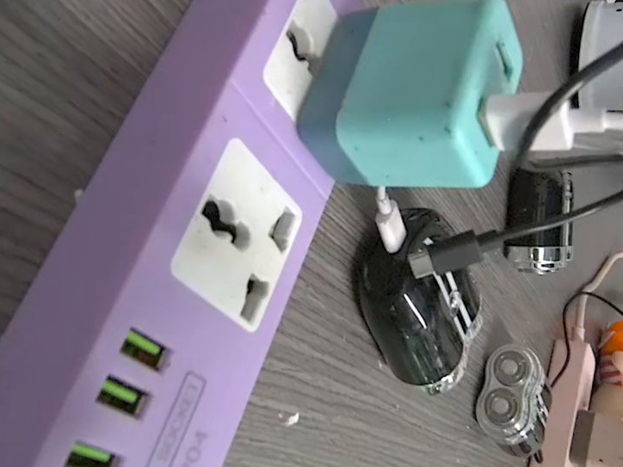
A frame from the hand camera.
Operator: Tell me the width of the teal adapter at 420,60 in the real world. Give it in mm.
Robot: roughly 51 mm
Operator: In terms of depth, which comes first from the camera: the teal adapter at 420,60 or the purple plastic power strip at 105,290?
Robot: the purple plastic power strip
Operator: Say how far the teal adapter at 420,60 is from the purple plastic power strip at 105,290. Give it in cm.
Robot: roughly 8.4 cm
